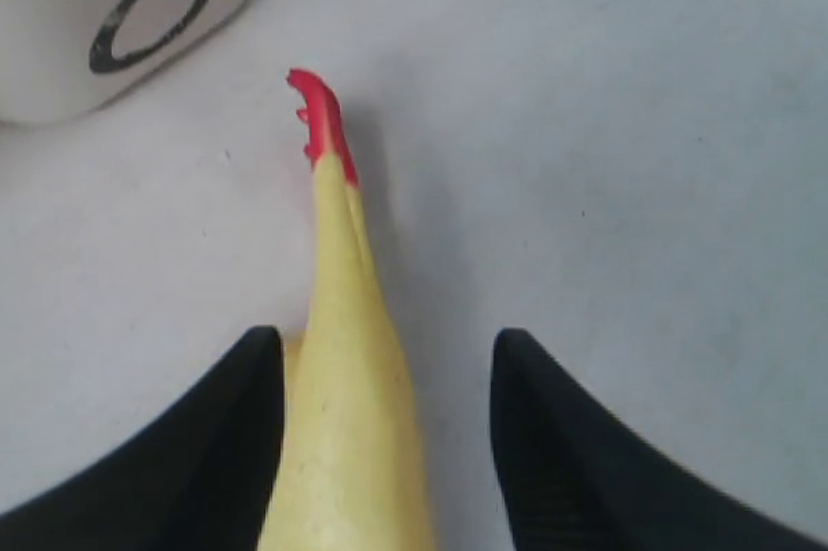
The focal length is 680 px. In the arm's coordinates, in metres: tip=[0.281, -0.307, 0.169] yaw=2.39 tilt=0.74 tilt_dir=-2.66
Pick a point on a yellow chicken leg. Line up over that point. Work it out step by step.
Yellow chicken leg: pixel (353, 377)
Where the gripper would land: (260, 408)
Gap right in the picture: about 0.018 m
Gap up in the picture: about 0.007 m
Picture right, in the arm's axes = (cos(yaw), sin(yaw)) = (cos(2.39), sin(2.39)) = (-0.731, 0.683)
Picture up, in the arm's axes = (-sin(yaw), cos(yaw)) = (-0.683, -0.731)
Move = gap right * picture right + gap up * picture up = 0.018 * (-0.731, 0.683) + 0.007 * (-0.683, -0.731) = (-0.018, 0.007) m
Target = tip + move = (0.281, -0.307) + (-0.018, 0.007) = (0.263, -0.300) m
Length of the move = sqrt((-0.018)^2 + 0.007^2) = 0.019 m
Lined up already (within 0.02 m)? 0.019 < 0.02, so yes
